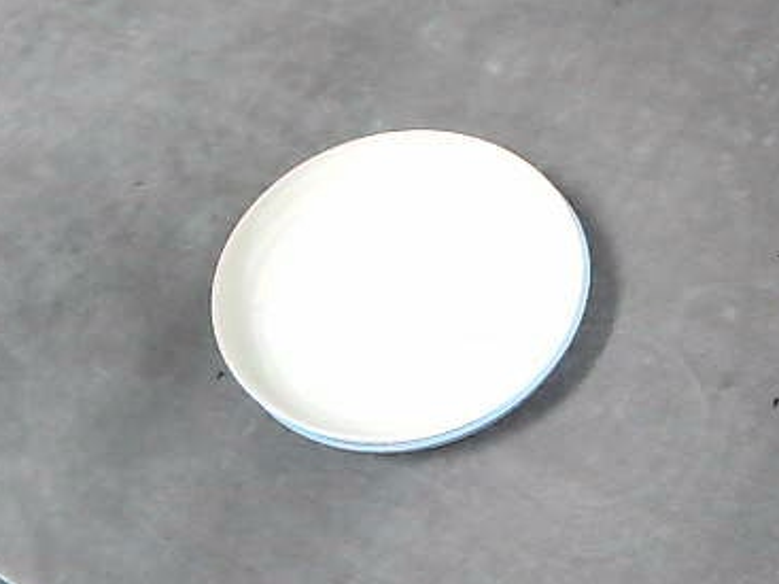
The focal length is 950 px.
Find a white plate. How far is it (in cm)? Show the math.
Position in the image: (402, 283)
Edges: (274, 416), (526, 164)
Apparent size = √((526 − 274)² + (416 − 164)²) = 356 px
True size ≈ 19.6 cm
Depth = focal length × true size ÷ apparent size = 950 × 19.6 ÷ 356 = 52.3 cm
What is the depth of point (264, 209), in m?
0.561
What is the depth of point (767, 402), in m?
0.460
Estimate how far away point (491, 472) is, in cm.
47.4
